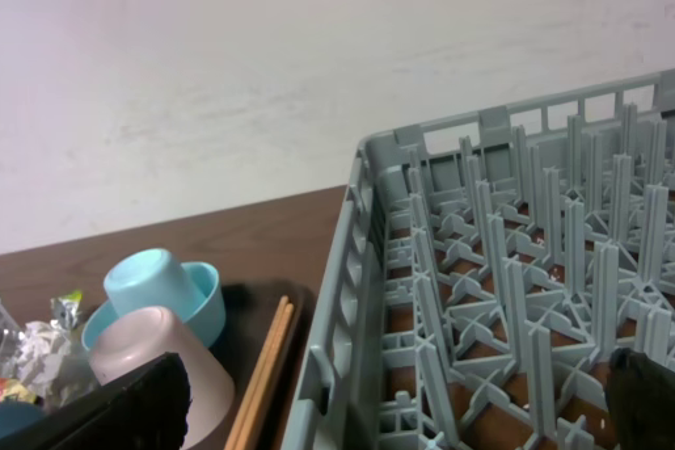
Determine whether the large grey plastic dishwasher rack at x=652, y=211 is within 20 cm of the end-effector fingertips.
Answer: no
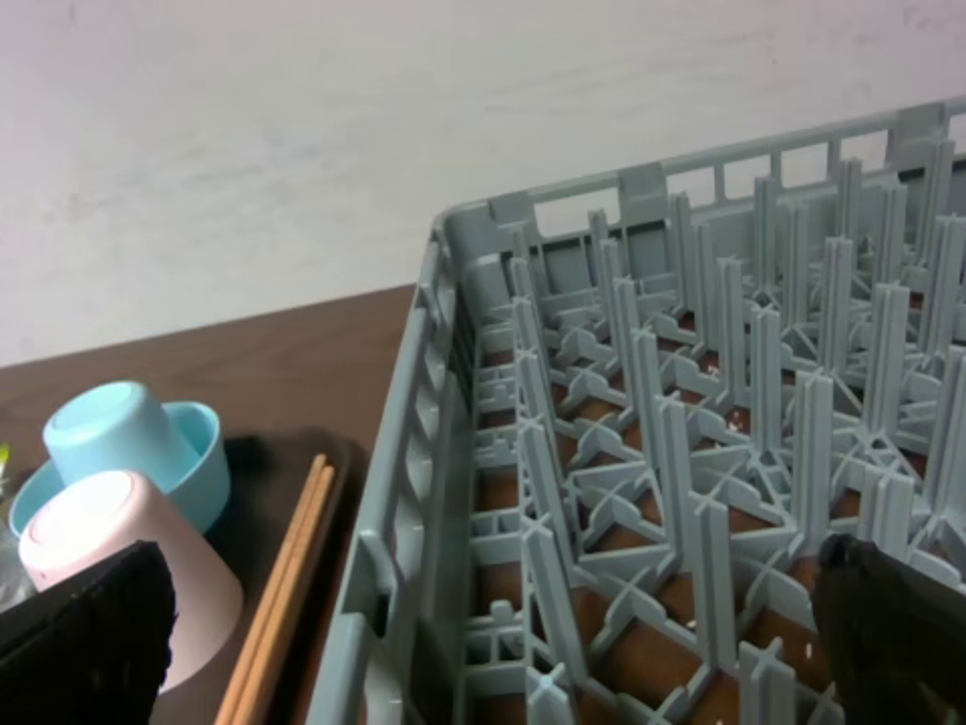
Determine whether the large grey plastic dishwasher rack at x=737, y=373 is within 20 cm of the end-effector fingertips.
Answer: no
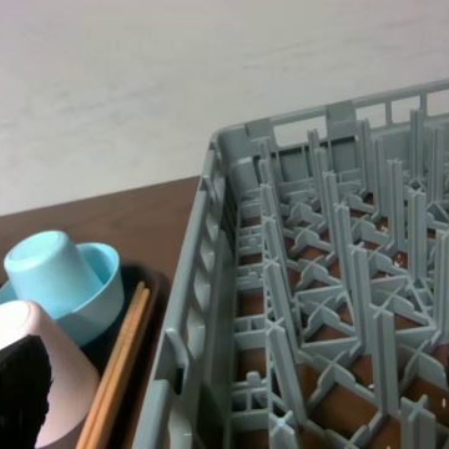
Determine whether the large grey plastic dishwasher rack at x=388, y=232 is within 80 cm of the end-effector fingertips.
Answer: yes
